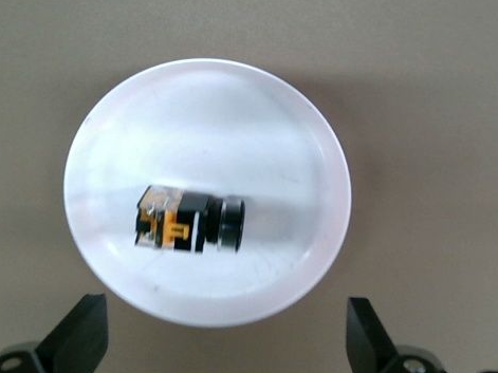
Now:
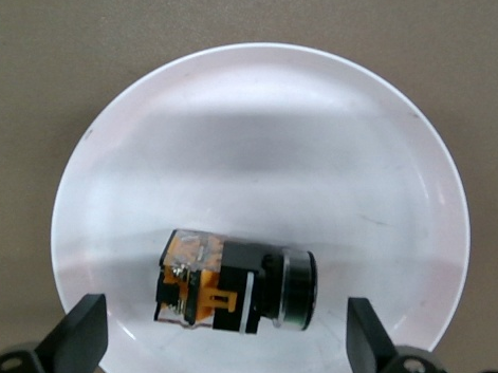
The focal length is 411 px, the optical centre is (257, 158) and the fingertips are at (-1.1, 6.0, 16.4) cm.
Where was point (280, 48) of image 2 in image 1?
[219, 62]
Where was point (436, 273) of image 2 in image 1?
[332, 216]
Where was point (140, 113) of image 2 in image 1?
[122, 105]
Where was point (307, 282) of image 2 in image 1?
[236, 220]
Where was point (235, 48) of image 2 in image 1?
[186, 61]
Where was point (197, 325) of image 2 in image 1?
[163, 248]
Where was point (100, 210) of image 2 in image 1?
[97, 172]
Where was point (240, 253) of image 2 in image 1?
[193, 200]
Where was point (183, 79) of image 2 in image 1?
[151, 81]
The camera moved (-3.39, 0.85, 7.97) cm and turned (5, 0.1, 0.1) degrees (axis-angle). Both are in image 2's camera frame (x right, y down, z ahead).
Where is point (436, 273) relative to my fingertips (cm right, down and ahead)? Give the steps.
Same point in image 1: (332, 216)
Lens distortion: small
With the camera's turn undone = (332, 216) rotated by (-5, -0.1, -0.1) degrees = (333, 253)
Disparity in x = 333 − 436 = -103 px
Pixels from centre = 333 − 257 = 76 px
Depth = (focal length × move right − pixels from centre × move ahead) / disparity = (411 × (-3.39) − 76 × 7.97) / (-103) = (-1393.29 − 605.72) / (-103) = -1999.01 / (-103) = 19.4 cm
Right of the camera = (x − centre x) × depth / focal length = (436 − 257) × 19.4 / 411 = 8.4 cm
Down from the camera = (y − centre y) × depth / focal length = (273 − 158) × 19.4 / 411 = 5.4 cm
Offset = (right, down, depth) − fingertips = (8.4, 5.4, 19.4) − (-1.1, 6.0, 16.4) = (9.5, -0.6, 3.0) cm
Is that point where the fingertips would close? no
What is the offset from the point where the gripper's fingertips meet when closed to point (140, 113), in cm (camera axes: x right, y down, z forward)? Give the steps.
Same point in image 1: (122, 105)
Lens distortion: small
With the camera's turn undone = (122, 105) rotated by (-5, -0.1, -0.1) degrees = (122, 141)
Disparity in y = 141 − 113 = 28 px
Pixels from centre = 141 − 158 = -17 px
Depth = (focal length × move down − pixels from centre × move ahead) / disparity = (411 × 0.85 − (-17) × 7.97) / 28 = (349.35 − (-135.49)) / 28 = 484.84 / 28 = 17.3 cm
Right of the camera = (x − centre x) × depth / focal length = (140 − 257) × 17.3 / 411 = -4.9 cm
Down from the camera = (y − centre y) × depth / focal length = (113 − 158) × 17.3 / 411 = -1.9 cm
Offset = (right, down, depth) − fingertips = (-4.9, -1.9, 17.3) − (-1.1, 6.0, 16.4) = (-3.8, -7.9, 0.9) cm
Is that point where the fingertips would close? no
